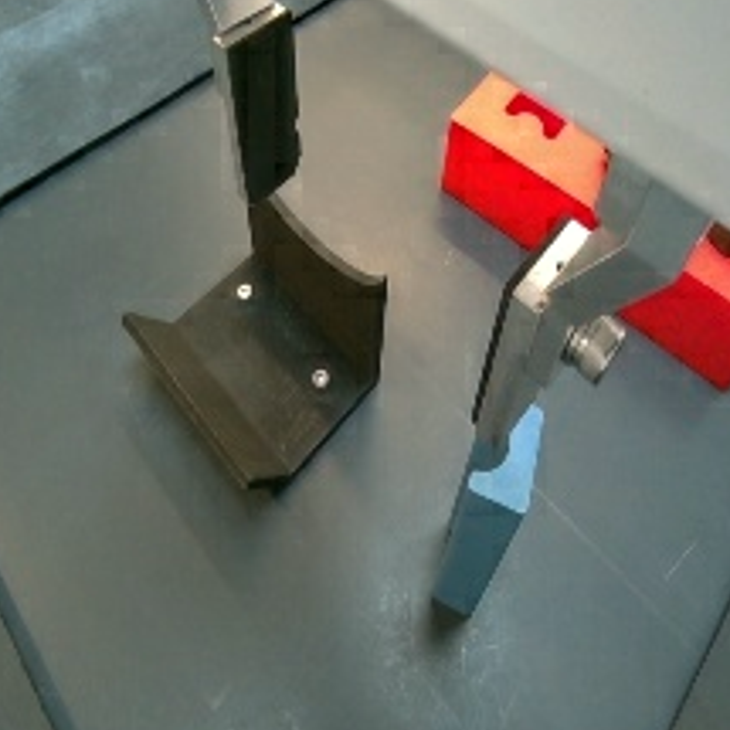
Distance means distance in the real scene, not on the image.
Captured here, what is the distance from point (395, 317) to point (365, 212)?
8.1 cm

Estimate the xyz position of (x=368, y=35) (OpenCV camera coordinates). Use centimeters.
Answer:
(0.3, -24.3, 52.4)

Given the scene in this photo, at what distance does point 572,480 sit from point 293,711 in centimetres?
18.8

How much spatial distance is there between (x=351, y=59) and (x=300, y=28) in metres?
0.06

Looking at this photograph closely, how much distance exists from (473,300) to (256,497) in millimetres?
183

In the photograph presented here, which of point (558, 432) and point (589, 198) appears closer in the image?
point (558, 432)

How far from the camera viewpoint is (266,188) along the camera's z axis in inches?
6.62

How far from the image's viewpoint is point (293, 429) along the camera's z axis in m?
0.32

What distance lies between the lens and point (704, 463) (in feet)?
1.08

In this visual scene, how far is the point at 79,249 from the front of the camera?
38.4 cm

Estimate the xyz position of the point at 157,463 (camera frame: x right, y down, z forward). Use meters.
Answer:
(-0.124, 0.044, 0.312)

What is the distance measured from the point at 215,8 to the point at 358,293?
0.565ft

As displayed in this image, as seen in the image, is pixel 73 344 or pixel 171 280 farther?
pixel 171 280

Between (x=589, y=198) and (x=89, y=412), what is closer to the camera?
(x=89, y=412)

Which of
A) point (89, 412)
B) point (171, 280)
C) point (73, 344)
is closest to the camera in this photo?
point (89, 412)

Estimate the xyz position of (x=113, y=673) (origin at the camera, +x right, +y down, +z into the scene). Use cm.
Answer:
(-12.7, 11.7, 26.0)

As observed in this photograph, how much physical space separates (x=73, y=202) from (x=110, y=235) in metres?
0.04

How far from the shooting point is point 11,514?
29.3 centimetres

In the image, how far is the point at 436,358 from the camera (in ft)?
1.17

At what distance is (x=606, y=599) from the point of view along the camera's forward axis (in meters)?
0.29

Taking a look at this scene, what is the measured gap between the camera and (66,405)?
32.6 cm

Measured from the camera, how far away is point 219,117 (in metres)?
0.46

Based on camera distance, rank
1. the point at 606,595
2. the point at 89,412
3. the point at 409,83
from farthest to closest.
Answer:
1. the point at 409,83
2. the point at 89,412
3. the point at 606,595
